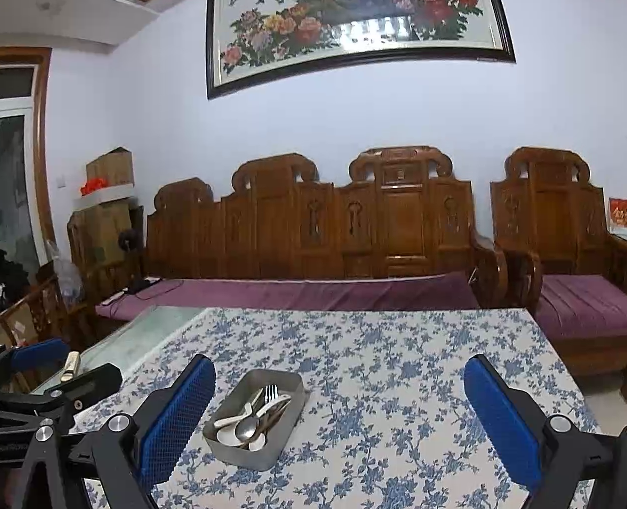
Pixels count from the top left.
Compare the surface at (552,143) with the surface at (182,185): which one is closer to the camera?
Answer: The surface at (552,143)
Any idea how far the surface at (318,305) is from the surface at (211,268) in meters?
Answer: About 0.88 metres
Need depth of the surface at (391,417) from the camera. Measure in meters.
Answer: About 0.47 metres
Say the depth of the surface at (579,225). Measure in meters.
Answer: About 1.13 metres
